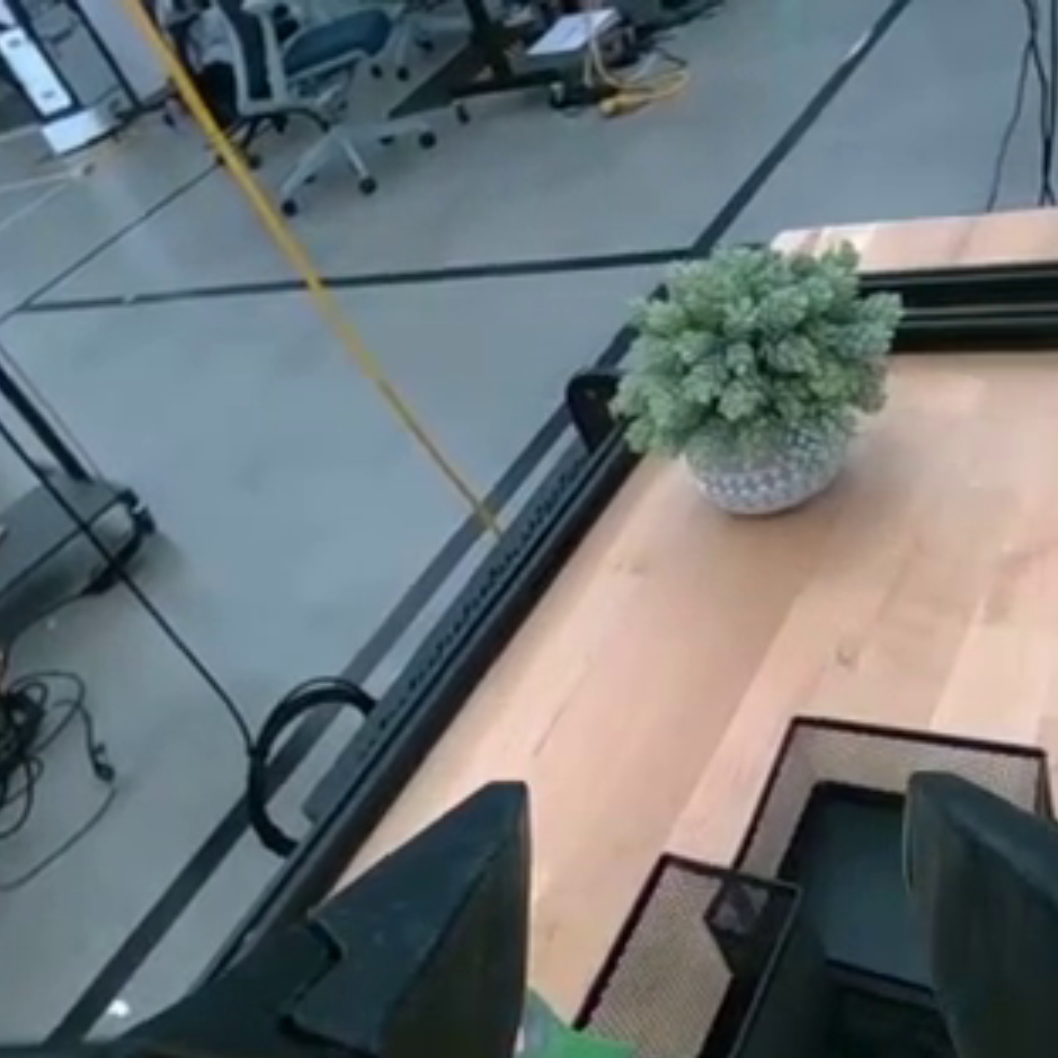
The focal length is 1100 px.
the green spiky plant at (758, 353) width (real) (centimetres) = 13.3
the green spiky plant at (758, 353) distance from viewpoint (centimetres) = 56.9
